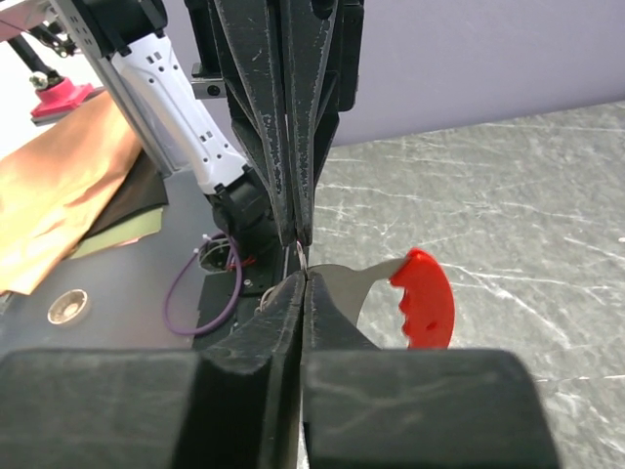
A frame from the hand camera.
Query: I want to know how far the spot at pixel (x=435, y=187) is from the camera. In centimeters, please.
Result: Estimated at 65.2 centimeters.
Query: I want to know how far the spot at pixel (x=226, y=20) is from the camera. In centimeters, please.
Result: 12.5 centimeters or so.
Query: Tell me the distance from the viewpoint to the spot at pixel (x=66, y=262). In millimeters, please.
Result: Looks like 710 millimeters.
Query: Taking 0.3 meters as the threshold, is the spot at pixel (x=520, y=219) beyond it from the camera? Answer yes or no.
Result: Yes
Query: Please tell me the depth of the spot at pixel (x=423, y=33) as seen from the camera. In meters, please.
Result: It's roughly 0.665 meters from the lens.
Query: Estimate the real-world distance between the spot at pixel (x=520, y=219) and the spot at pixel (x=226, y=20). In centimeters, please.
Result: About 55.1 centimeters.
